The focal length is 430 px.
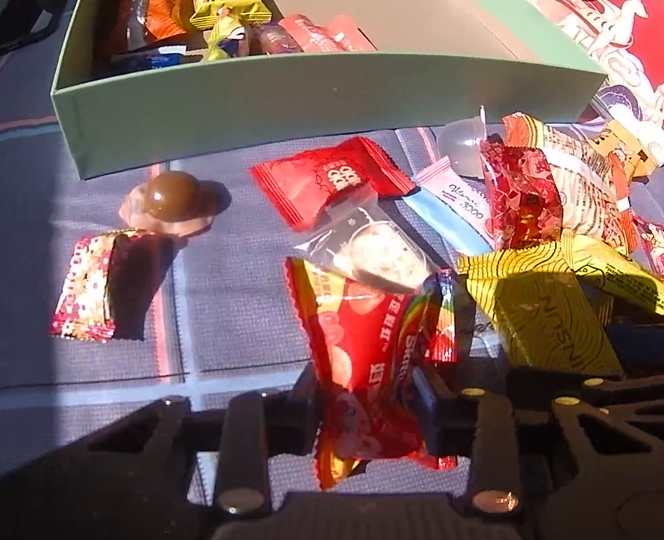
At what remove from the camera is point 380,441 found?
0.434ft

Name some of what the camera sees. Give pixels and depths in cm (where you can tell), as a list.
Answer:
- black phone [27,16]
- red snack packet [356,362]: 13.1 cm
- pale green box [304,100]: 21.8 cm
- chocolate ball [173,196]: 19.1 cm
- small red packet [88,295]: 16.0 cm

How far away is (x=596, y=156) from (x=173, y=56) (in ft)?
0.939

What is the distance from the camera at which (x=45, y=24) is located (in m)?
0.275

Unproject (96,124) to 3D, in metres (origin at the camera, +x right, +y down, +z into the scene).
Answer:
(-0.115, -0.069, 0.179)

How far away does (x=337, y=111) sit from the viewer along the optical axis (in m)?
0.232

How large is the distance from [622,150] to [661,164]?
0.123 m

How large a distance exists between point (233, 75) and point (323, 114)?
0.200 feet

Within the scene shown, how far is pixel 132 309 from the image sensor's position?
175 millimetres

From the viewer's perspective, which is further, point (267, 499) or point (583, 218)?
point (583, 218)

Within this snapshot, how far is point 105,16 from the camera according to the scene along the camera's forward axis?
10.38 inches

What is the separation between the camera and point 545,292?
0.189 meters

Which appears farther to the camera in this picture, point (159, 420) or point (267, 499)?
point (159, 420)

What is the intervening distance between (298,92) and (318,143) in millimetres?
39

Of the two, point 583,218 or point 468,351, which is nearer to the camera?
point 468,351

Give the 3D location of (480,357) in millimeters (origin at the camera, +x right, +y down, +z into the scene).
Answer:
(69, 41, 191)

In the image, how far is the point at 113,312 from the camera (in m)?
0.162

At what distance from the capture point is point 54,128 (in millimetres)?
218
